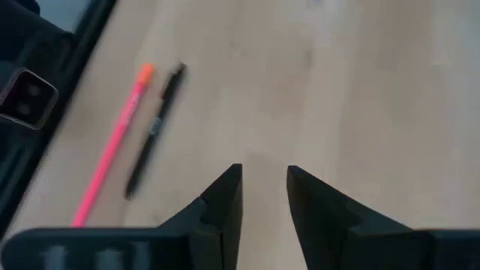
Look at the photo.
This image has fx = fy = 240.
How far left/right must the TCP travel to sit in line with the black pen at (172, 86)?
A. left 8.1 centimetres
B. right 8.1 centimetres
A
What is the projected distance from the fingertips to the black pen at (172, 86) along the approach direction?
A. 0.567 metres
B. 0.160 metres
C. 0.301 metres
B
